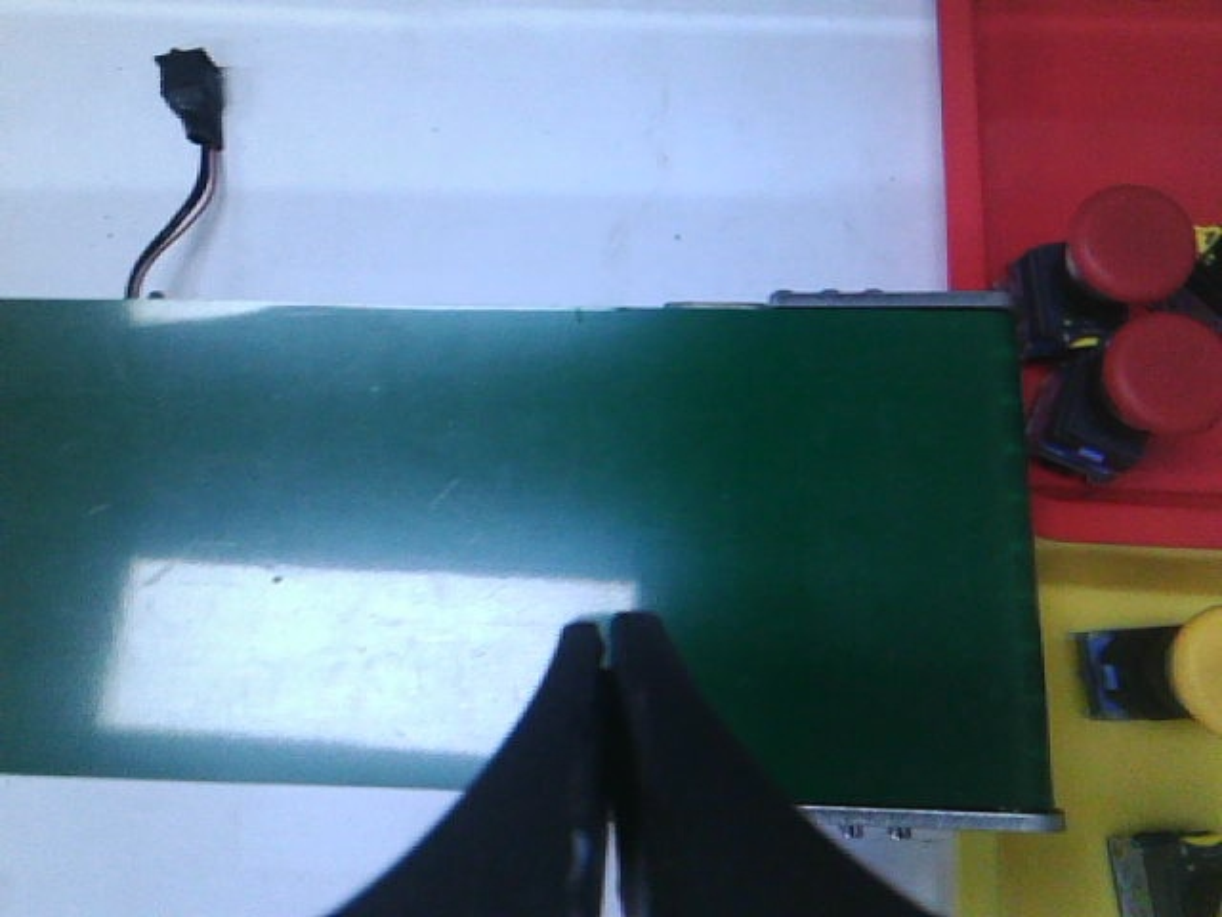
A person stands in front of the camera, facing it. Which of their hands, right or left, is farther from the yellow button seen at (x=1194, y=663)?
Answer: right
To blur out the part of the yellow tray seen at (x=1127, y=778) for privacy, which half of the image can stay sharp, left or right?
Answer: left
